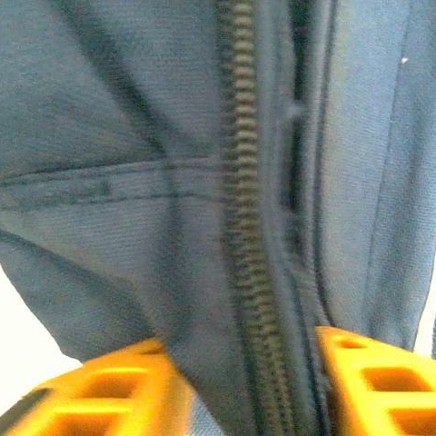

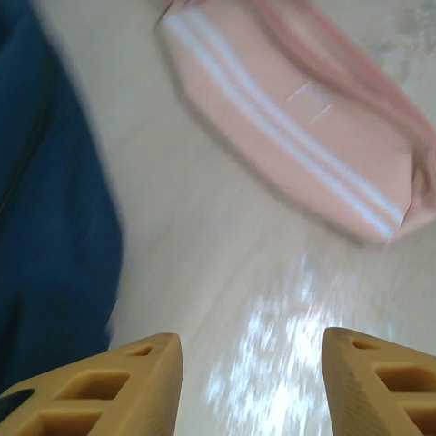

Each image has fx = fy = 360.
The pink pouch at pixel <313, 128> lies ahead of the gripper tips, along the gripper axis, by eighteen centimetres.
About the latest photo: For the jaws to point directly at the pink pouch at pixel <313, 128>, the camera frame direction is up.
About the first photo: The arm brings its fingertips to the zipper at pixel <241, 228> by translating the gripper zero centimetres left, four centimetres up and one centimetre back.
